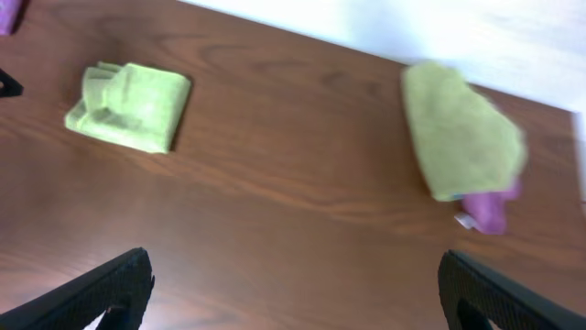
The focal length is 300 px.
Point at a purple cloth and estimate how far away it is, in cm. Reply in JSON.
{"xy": [482, 204], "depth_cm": 50.7}
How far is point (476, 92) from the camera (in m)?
0.577
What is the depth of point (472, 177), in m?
0.497
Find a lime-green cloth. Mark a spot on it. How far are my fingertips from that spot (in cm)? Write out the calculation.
Where the fingertips would meet: pixel (289, 272), depth ≈ 9.5 cm
Lime-green cloth: pixel (126, 111), depth ≈ 48.6 cm
Forward = object depth - fingertip depth = 48.6 - 9.5 = 39.1 cm
Right of the fingertips ≈ -26.9 cm
Down from the fingertips ≈ -12.0 cm
Total distance = √(forward² + right² + down²) = √(39.1² + (-26.9)² + (-12.0)²) = 49.0 cm
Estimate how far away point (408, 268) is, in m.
0.494
